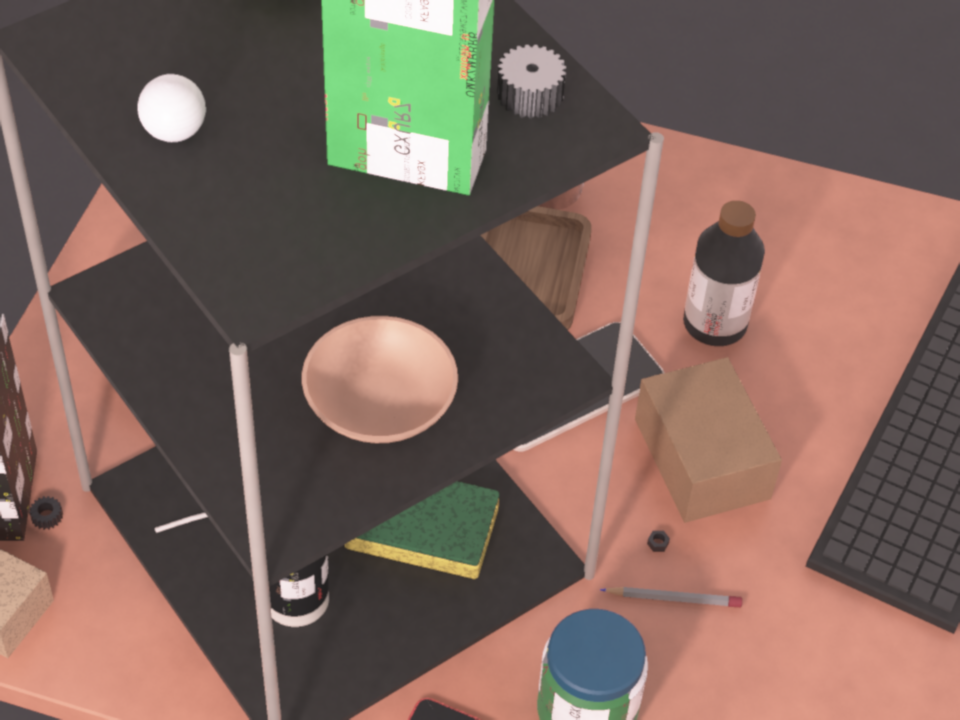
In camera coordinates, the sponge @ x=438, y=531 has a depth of 1.57 m.
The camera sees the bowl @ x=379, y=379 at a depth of 1.38 m.
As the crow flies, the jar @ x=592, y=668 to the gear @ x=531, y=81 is 0.47 m.
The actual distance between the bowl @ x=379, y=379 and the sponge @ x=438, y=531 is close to 0.23 m.
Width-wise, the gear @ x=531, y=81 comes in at 0.04 m.
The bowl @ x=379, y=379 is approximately 0.11 m in width.
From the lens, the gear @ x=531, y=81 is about 1.19 m away.
